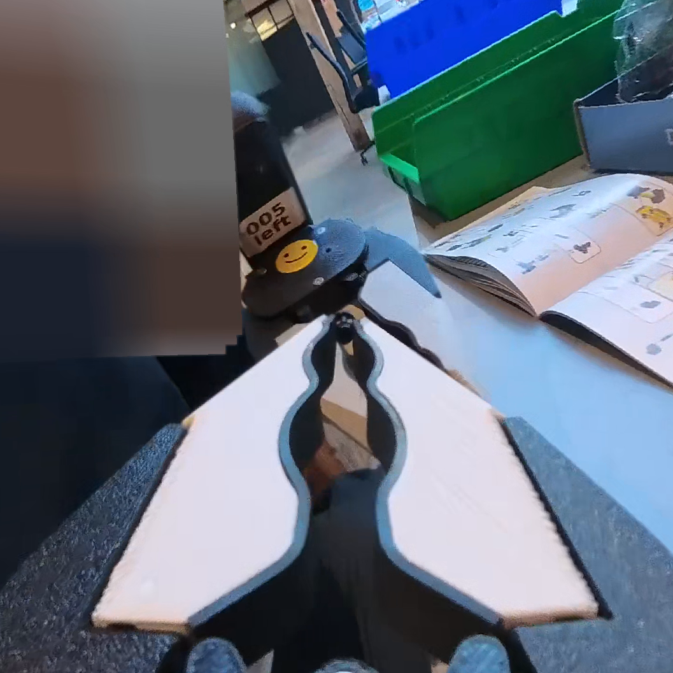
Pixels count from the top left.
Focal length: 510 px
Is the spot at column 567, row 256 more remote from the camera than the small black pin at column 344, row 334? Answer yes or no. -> Yes
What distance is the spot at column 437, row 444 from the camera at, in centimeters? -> It's roughly 8.9 cm from the lens.
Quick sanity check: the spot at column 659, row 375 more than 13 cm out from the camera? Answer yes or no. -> Yes
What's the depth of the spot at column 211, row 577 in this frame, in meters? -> Roughly 0.066 m from the viewpoint.
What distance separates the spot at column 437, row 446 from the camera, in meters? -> About 0.089 m from the camera.
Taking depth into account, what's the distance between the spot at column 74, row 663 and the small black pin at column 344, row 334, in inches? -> Just about 3.7 in.
